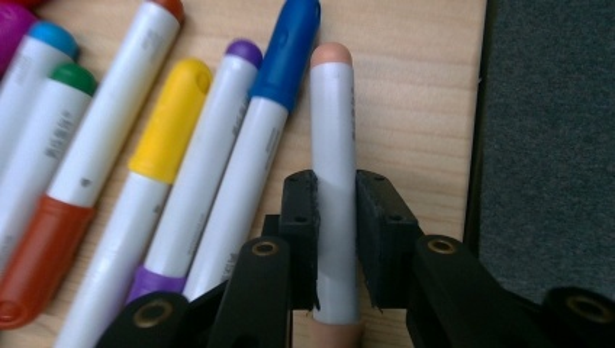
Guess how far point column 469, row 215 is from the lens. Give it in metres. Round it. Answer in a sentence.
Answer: The image puts point column 469, row 215 at a depth of 0.12 meters.
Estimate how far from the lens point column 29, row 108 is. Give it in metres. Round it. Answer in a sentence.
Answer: Looking through the camera, point column 29, row 108 is about 0.12 meters away.
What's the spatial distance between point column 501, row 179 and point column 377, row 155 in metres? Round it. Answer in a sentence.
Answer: The 3D distance between point column 501, row 179 and point column 377, row 155 comes to 0.76 meters.
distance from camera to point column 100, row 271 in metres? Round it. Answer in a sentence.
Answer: The distance from the camera to point column 100, row 271 comes out to 0.11 meters.
